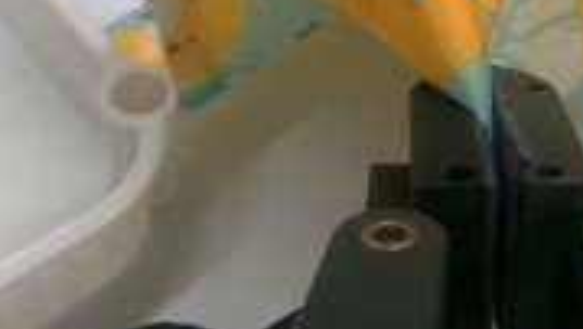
- Farther one, the spot at column 14, row 206 or the spot at column 405, row 210? Use a full sentence.
- Of the spot at column 14, row 206 and the spot at column 405, row 210, the one farther from the camera is the spot at column 14, row 206.
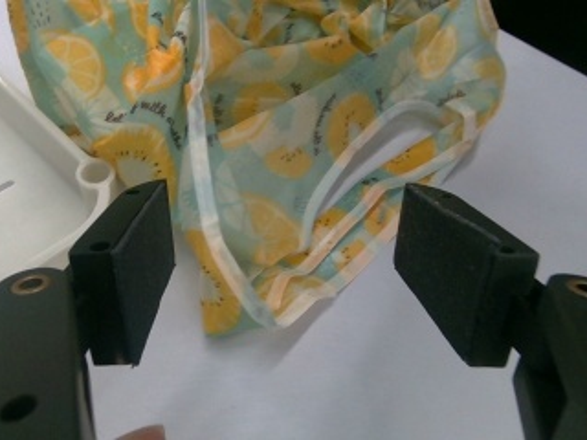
- Farther one, the spot at column 558, row 197 or the spot at column 30, row 215? Use a full sentence.
- Of the spot at column 558, row 197 and the spot at column 30, row 215, the one farther from the camera is the spot at column 558, row 197.
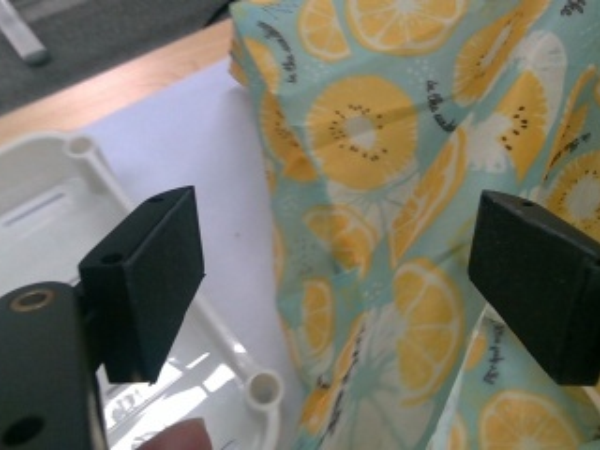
- Farther one, the spot at column 293, row 329 or the spot at column 117, row 120? Use a full sentence.
- Of the spot at column 293, row 329 and the spot at column 117, row 120, the one farther from the camera is the spot at column 117, row 120.
